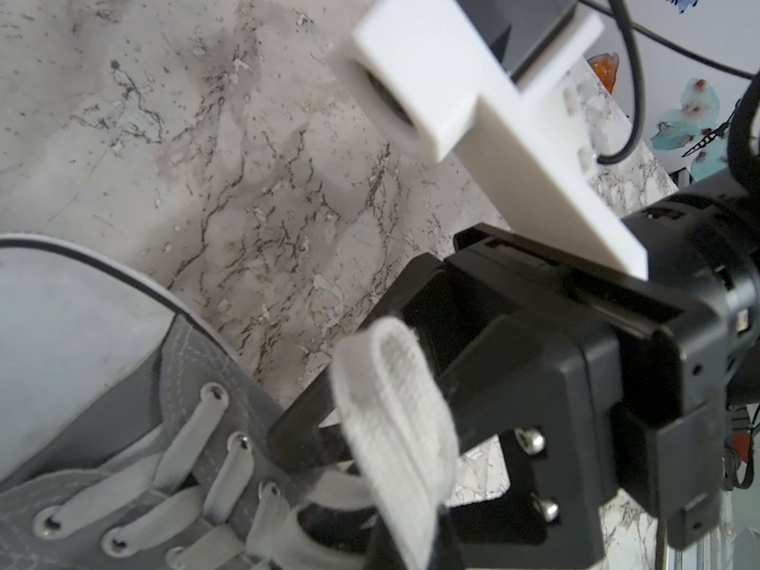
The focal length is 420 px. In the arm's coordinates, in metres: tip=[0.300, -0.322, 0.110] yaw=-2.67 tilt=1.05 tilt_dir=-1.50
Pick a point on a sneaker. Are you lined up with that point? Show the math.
Sneaker: pixel (48, 421)
Where the gripper would land if it went straight down: (271, 516)
Error right in the image ≈ -0.074 m
Error up in the image ≈ 0.022 m
Image right, in the arm's axes = (cos(yaw), sin(yaw)) = (cos(-2.67), sin(-2.67)) = (-0.891, -0.454)
Image up, in the arm's axes = (-sin(yaw), cos(yaw)) = (0.454, -0.891)
Move = error right × image right + error up × image up = -0.074 × (-0.891, -0.454) + 0.022 × (0.454, -0.891) = (0.076, 0.014) m
New position = tip + move = (0.300, -0.322) + (0.076, 0.014) = (0.376, -0.308) m
Distance to move = √(0.076² + 0.014²) = 0.077 m
Lined up (within 0.02 m)? 0.077 ≥ 0.02, so no
